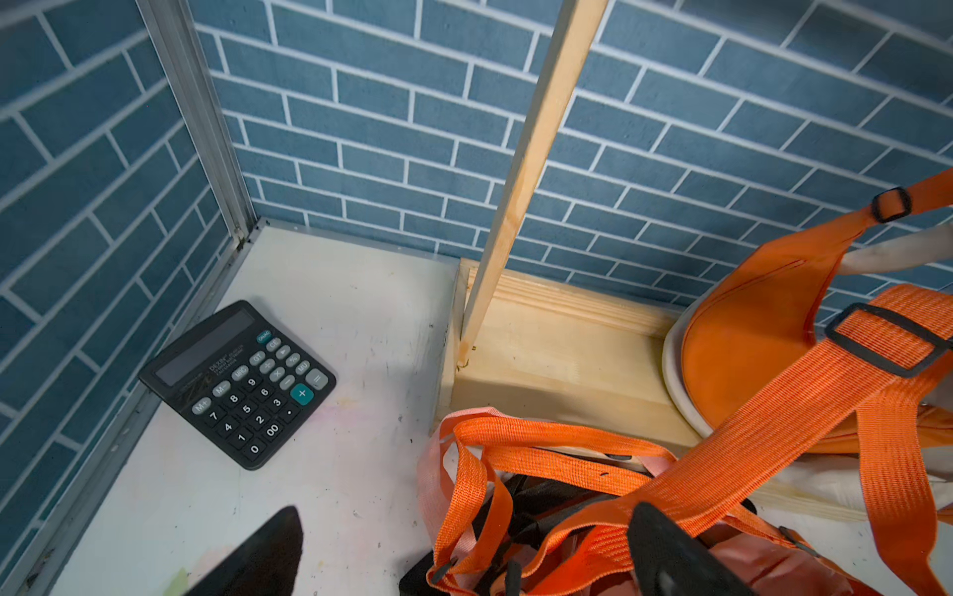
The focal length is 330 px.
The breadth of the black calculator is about 6 in.
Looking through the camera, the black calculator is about 14 in away.
